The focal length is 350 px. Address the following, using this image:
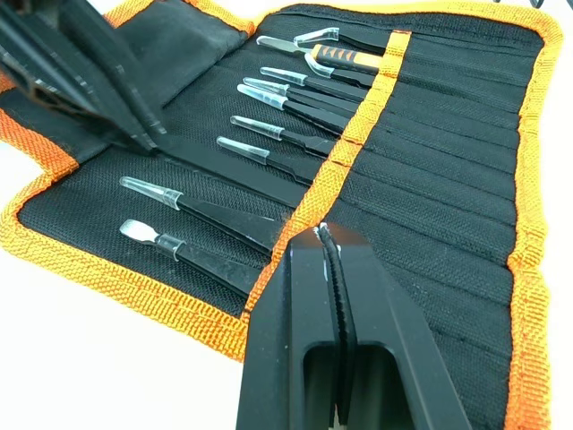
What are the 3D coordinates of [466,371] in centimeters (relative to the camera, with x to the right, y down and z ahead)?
(4.5, 3.9, 8.7)

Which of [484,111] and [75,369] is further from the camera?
[484,111]

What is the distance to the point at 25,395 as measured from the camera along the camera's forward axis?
9.0 cm

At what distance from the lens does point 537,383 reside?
0.279ft

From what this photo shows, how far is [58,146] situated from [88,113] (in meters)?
0.020

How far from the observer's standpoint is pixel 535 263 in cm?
10.6

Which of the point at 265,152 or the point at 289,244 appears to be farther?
the point at 265,152

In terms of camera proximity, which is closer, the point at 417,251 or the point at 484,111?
the point at 417,251

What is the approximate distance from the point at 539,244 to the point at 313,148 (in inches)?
3.27

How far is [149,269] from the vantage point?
0.108 m

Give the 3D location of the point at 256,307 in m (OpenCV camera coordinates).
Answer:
(-0.005, 0.017, 0.066)

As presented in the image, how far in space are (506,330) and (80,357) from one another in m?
0.116

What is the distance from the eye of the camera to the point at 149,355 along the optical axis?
0.096 metres

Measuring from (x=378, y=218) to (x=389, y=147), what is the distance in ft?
0.125

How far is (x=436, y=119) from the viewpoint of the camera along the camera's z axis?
0.509 feet

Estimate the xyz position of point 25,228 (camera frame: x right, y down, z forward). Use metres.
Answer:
(-0.087, 0.005, 0.117)

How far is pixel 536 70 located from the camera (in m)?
0.174

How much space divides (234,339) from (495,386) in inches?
2.62

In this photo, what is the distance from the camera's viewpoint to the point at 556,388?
84mm

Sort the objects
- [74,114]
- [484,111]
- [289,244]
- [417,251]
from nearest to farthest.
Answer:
1. [289,244]
2. [417,251]
3. [74,114]
4. [484,111]

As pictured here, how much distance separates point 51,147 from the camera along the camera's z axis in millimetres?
136

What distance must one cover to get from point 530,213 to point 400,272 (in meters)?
0.053

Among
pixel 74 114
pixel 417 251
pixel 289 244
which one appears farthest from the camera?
pixel 74 114
